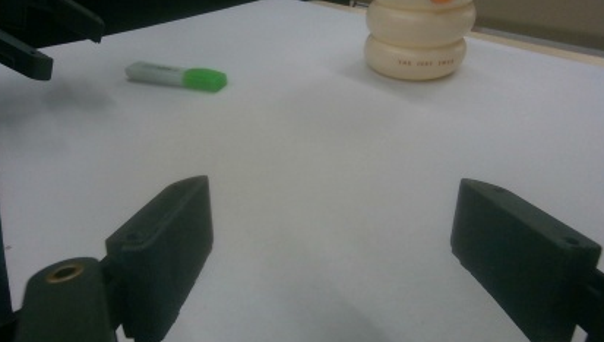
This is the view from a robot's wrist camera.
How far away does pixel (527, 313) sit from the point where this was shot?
About 75 millimeters
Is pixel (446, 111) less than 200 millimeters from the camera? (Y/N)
N
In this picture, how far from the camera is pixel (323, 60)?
About 374 millimeters
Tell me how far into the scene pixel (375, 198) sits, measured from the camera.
About 206 millimeters
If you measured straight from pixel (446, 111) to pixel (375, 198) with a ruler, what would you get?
About 130 millimeters
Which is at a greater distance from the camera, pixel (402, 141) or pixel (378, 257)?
Pixel (402, 141)
